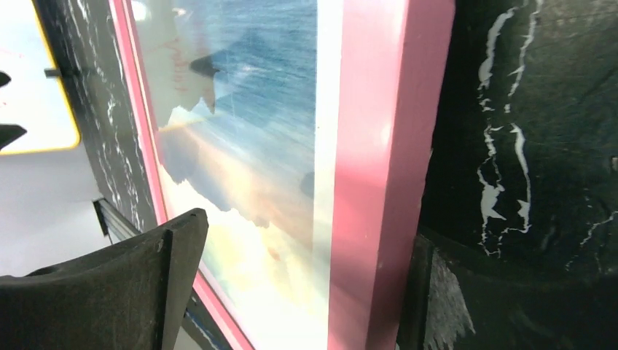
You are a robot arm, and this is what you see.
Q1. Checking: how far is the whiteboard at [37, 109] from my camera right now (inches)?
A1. Roughly 21.0 inches.

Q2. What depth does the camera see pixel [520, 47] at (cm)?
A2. Roughly 11.0 centimetres.

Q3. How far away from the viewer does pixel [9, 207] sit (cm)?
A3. Roughly 63.9 centimetres.

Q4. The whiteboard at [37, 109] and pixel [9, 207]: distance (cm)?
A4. Roughly 25.4 centimetres.

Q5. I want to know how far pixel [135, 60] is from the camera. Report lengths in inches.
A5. Roughly 12.1 inches.

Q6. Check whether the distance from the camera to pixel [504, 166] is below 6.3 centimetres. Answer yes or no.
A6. No.

